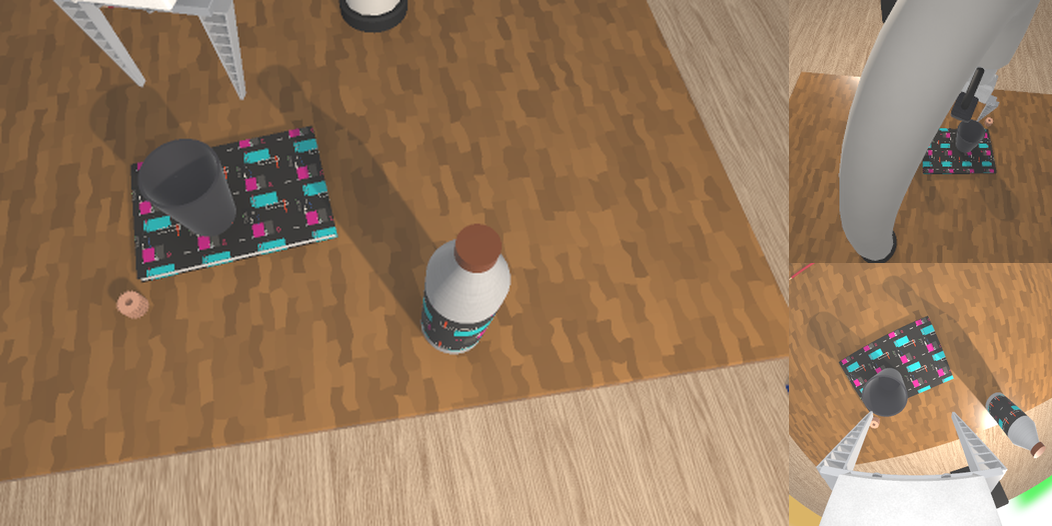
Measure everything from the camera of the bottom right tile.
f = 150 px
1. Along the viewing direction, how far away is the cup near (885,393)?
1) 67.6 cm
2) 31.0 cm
2
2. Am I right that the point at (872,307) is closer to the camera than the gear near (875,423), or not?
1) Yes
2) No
1
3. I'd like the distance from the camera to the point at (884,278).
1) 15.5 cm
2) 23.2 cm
2
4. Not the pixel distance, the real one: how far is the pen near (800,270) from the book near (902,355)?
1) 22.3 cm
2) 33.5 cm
2
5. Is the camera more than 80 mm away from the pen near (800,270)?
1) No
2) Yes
2
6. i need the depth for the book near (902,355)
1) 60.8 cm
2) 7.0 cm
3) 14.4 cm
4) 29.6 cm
4
